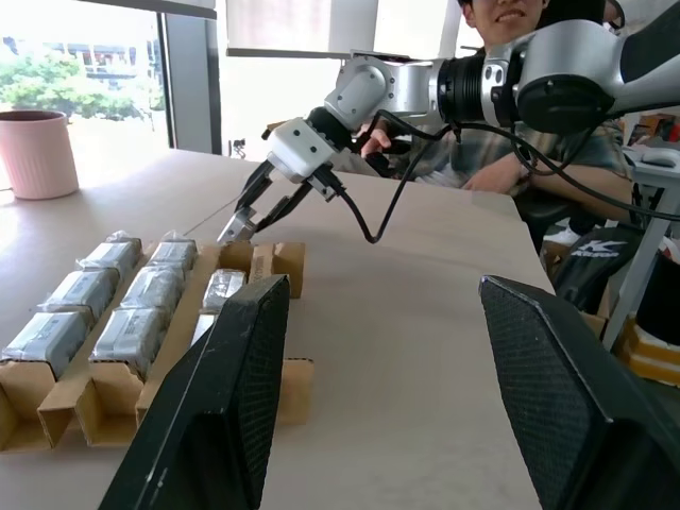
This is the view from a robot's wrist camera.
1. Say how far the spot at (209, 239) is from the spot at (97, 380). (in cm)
23.4 cm.
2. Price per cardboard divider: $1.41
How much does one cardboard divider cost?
$1.41 each
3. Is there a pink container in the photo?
Yes, there is a pink container near the window on the left.
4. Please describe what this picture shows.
A white and black robot arm reaches over a table toward plastic-wrapped grey items in cardboard dividers, with someone sitting behind it and dark gripper jaws in the foreground.
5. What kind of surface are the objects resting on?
They are resting on a plain, light-coloured tabletop.
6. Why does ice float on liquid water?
Ice floats because it is less dense than liquid water.
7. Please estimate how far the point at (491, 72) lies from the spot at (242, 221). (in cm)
24.9 cm.
